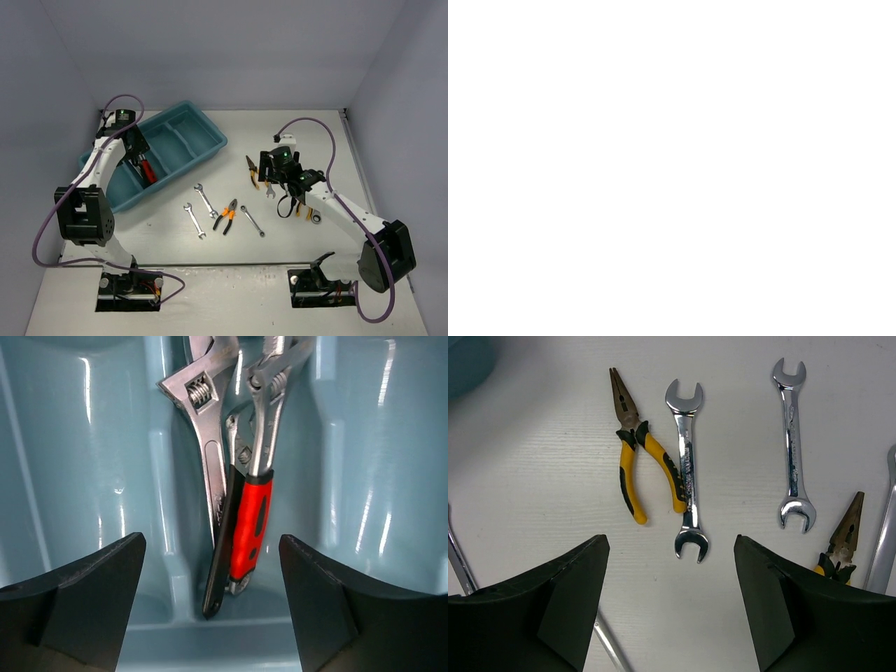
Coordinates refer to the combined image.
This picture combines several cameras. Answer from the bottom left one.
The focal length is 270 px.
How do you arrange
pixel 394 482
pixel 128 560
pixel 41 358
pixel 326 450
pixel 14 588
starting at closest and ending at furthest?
pixel 14 588 → pixel 128 560 → pixel 326 450 → pixel 41 358 → pixel 394 482

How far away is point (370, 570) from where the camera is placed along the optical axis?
27.7 centimetres

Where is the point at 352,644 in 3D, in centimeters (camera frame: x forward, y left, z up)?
(6.9, -3.3, -3.5)

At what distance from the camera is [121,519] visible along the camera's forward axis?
26.1 centimetres

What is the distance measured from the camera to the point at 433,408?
0.743 ft

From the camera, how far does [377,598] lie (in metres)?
0.060

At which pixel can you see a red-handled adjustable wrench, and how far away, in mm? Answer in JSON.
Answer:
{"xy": [252, 518], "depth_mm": 225}

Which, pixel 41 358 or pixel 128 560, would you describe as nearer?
pixel 128 560

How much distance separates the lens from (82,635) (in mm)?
84

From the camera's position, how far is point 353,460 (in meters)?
0.249

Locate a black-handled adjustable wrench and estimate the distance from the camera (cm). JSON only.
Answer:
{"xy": [210, 476], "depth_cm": 22.2}

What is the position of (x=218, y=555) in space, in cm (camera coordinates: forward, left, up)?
(23.4, 0.2, -4.0)

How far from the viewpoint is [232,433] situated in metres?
0.214

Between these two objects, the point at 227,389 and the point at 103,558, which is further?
the point at 227,389

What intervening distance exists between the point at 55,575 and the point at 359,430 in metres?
0.252

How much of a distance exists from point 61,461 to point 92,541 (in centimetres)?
8.0

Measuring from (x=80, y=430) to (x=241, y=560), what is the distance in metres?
0.183

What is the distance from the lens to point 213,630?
23.8 centimetres

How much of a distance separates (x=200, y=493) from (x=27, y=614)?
18.0cm
